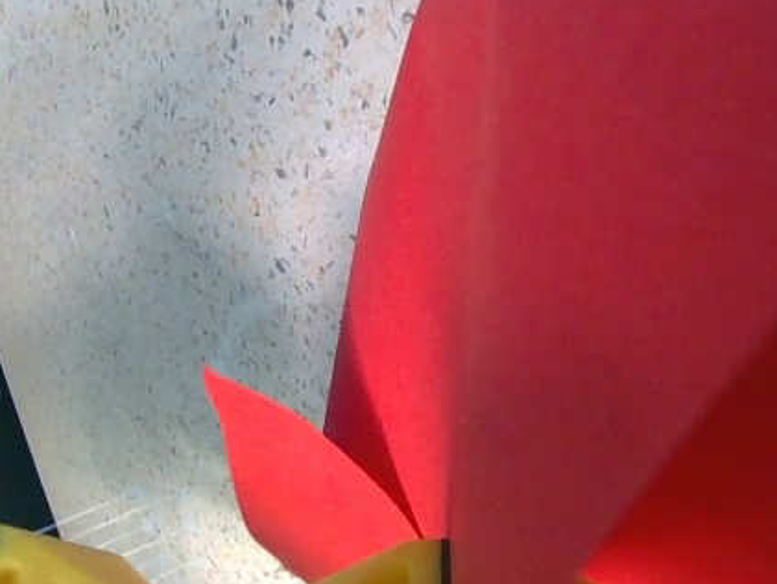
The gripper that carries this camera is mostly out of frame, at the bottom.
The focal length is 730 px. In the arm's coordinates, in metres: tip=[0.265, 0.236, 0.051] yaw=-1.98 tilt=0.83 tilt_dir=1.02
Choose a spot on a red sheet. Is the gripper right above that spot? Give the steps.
Red sheet: pixel (582, 158)
Where the gripper would land: (648, 453)
Gap right in the picture: about -0.004 m
Gap up in the picture: about 0.050 m
Picture right, in the arm's axes = (cos(yaw), sin(yaw)) = (cos(-1.98), sin(-1.98)) = (-0.398, -0.917)
Picture up, in the arm's axes = (-sin(yaw), cos(yaw)) = (0.917, -0.398)
Move = gap right * picture right + gap up * picture up = -0.004 * (-0.398, -0.917) + 0.050 * (0.917, -0.398) = (0.047, -0.016) m
Goal = tip + move = (0.265, 0.236) + (0.047, -0.016) = (0.312, 0.220) m
Length of the move = sqrt(0.047^2 + (-0.016)^2) = 0.050 m
Lined up (within 0.02 m)? 0.050 >= 0.02, so no
